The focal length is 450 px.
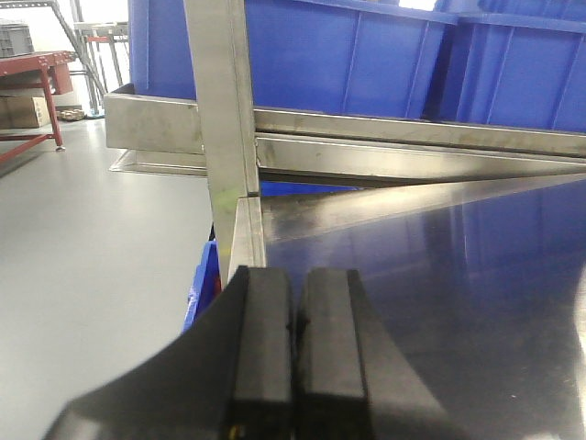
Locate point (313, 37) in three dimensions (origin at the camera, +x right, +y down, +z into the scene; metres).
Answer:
(0.028, -0.251, 0.613)

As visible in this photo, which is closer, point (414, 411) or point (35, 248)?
point (414, 411)

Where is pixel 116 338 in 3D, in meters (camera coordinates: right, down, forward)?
(-0.541, 0.361, 1.400)

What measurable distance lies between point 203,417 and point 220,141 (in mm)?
491

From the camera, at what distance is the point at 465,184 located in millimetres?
582

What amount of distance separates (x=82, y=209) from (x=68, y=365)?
1.210 m

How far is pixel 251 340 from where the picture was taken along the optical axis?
86 millimetres

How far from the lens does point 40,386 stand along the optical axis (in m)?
1.232

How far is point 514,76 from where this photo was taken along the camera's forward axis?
0.611 meters

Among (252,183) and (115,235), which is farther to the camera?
(115,235)

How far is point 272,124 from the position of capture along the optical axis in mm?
578

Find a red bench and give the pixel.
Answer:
[37,62]

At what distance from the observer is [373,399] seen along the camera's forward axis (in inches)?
2.79

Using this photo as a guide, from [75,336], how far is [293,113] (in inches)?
46.60

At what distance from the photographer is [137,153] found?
605 millimetres

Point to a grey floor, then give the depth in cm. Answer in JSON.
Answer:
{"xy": [82, 247], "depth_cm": 194.8}

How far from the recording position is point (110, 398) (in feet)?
0.210

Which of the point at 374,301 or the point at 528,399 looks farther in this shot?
the point at 374,301

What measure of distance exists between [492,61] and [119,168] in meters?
0.518
